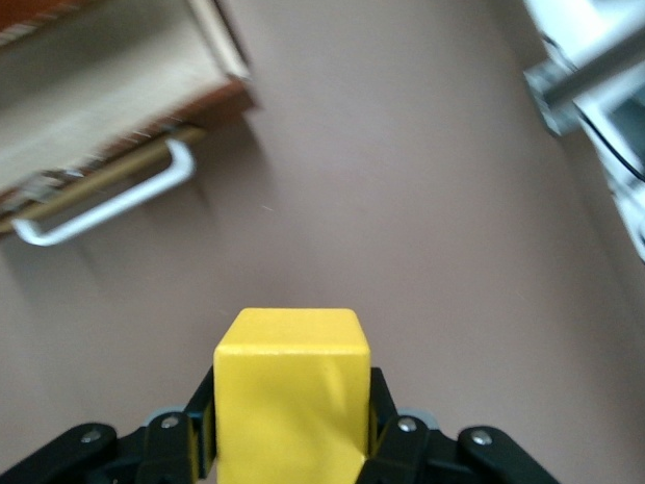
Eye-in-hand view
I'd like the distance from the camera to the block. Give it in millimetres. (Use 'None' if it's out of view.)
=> Estimated at 126 mm.
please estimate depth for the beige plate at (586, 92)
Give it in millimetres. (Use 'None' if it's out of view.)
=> None
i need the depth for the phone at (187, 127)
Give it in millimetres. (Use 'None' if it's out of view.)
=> None
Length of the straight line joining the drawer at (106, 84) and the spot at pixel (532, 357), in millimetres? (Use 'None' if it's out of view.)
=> approx 581 mm
